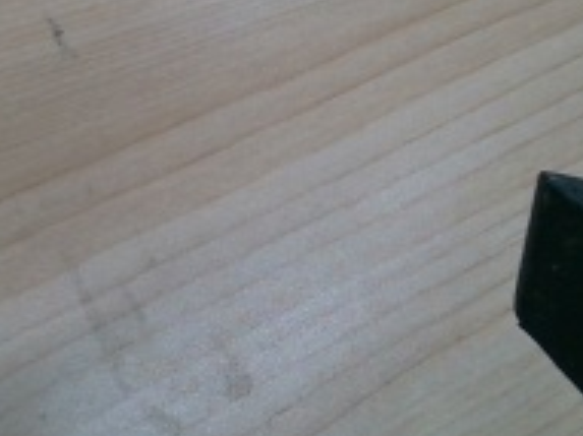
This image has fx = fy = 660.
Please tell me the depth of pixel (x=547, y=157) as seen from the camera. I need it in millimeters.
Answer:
175
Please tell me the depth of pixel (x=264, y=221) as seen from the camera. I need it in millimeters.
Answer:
154
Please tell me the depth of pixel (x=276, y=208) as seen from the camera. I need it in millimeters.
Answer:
156
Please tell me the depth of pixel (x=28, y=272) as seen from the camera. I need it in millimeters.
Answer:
138
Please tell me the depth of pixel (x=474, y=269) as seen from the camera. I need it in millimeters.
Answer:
157
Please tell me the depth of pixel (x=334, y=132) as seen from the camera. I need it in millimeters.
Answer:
169
